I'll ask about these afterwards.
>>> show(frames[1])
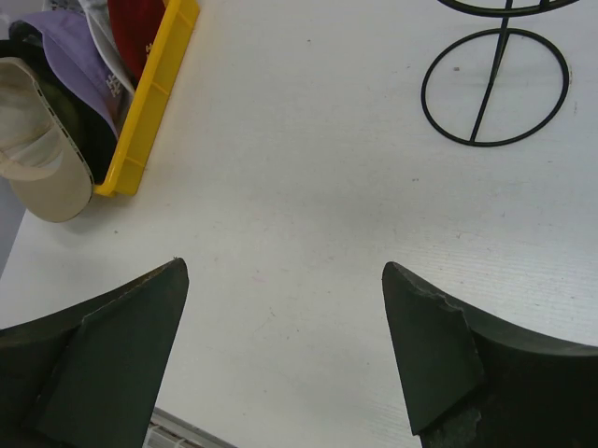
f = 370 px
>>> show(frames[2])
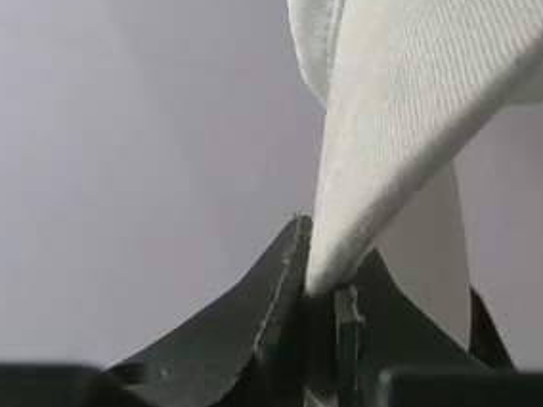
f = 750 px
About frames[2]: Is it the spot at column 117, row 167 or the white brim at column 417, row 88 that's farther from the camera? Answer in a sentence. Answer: Out of the spot at column 117, row 167 and the white brim at column 417, row 88, the one further from the camera is the spot at column 117, row 167.
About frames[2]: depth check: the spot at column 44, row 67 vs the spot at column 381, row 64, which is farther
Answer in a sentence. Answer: Of the pair the spot at column 44, row 67 and the spot at column 381, row 64, the one farther out is the spot at column 44, row 67.
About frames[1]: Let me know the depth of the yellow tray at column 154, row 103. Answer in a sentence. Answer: The yellow tray at column 154, row 103 has a depth from the camera of 568 millimeters.
